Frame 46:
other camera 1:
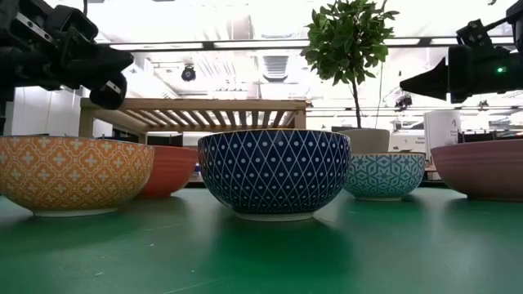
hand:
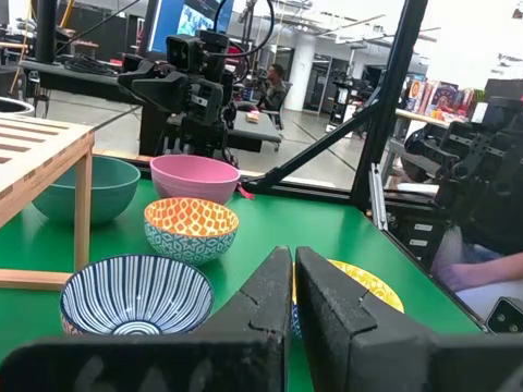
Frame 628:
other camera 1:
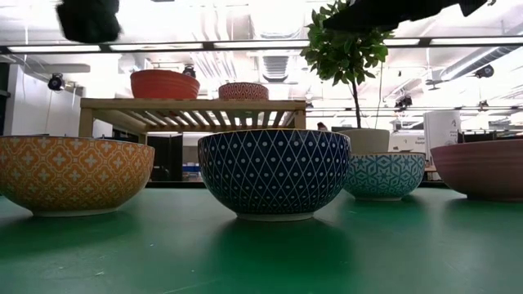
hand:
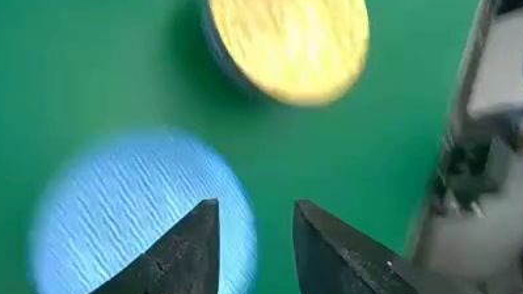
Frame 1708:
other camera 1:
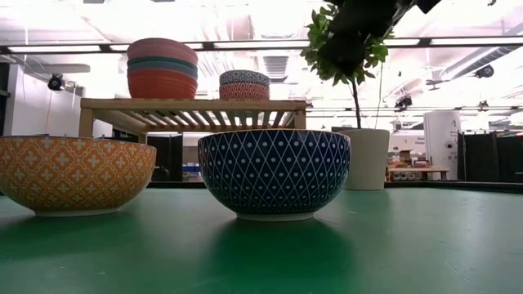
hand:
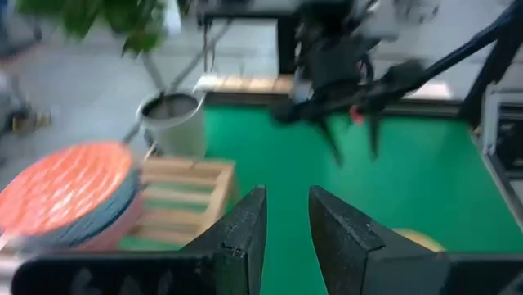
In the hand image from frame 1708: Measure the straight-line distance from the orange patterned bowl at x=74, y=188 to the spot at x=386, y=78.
347 mm.
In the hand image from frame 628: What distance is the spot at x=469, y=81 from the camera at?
451 mm.
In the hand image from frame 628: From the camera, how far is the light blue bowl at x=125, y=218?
223 mm.
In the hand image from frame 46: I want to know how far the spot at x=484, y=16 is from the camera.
3389 mm.
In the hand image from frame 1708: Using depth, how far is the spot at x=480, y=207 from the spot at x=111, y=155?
599 mm.
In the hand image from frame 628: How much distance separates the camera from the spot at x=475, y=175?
372 mm.
